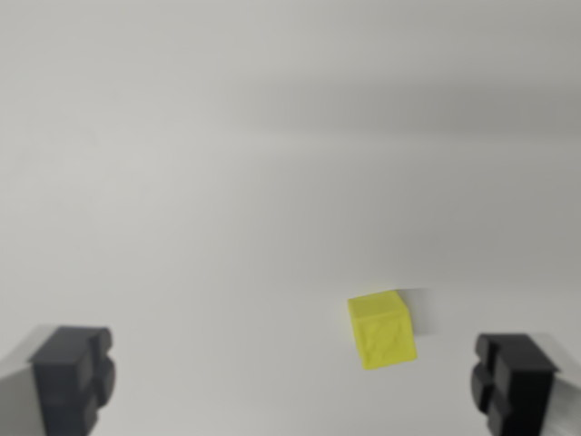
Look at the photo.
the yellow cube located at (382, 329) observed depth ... 45.0cm
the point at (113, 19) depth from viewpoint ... 43.3cm
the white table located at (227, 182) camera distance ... 46.8cm
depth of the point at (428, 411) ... 52.9cm
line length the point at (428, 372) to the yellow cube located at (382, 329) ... 11.3cm
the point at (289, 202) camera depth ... 47.4cm
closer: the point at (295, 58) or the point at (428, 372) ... The point at (295, 58)
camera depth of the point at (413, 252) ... 48.8cm
